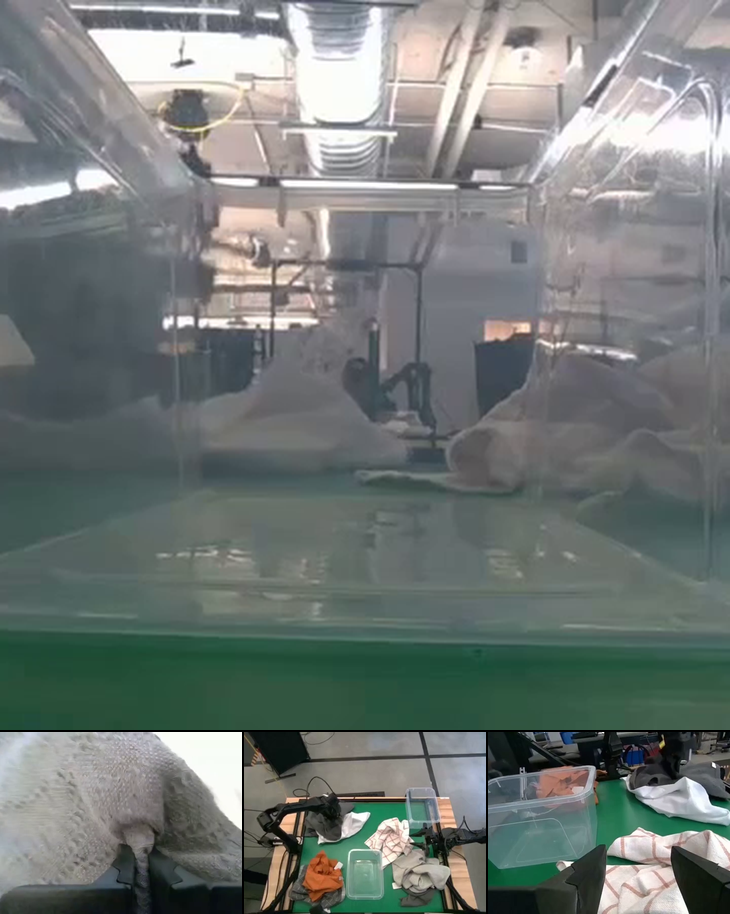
Operator: How far back from the lens is the checked towel near (663, 878)?
Robot: Roughly 0.241 meters from the viewpoint.
Operator: how far apart point (588, 742) and the checked towel near (663, 878)
Robot: It comes to 0.656 meters.
Operator: Compute the depth of point (646, 796) in camera coordinates.
Robot: It's roughly 0.494 meters from the lens.
Operator: What distance separates point (588, 742) from the camera?
Robot: 0.709 meters, roughly.
Operator: Judging from the image, how far is point (646, 796) from point (639, 857)?
Robot: Around 0.249 meters.
Operator: In this picture, how far from the camera is point (536, 816)?
Robot: It's about 0.277 meters away.
